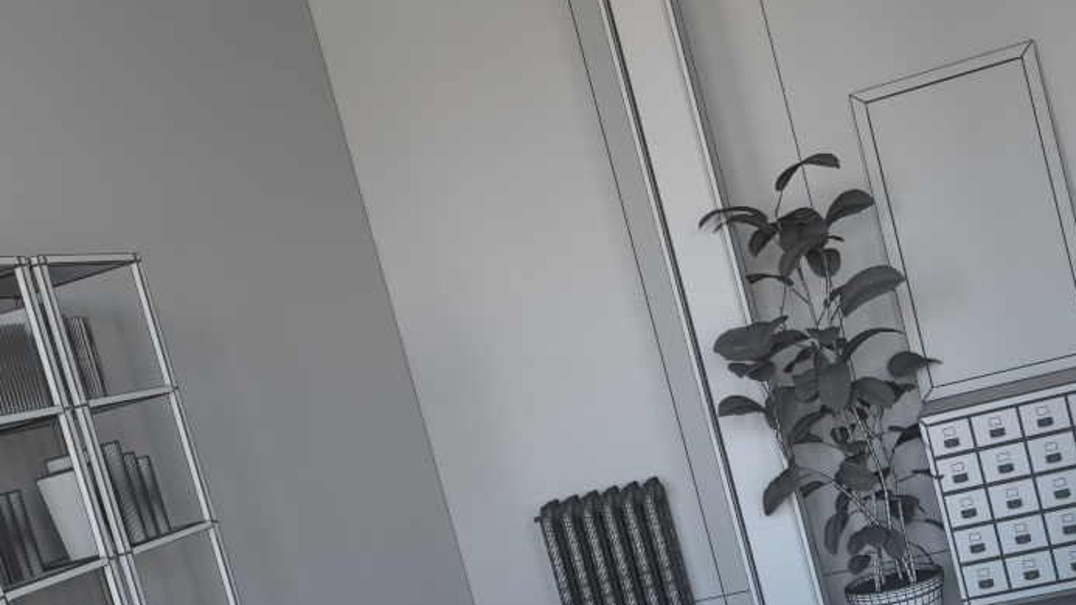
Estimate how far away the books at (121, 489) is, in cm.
396.9
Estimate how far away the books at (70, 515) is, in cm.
389.9
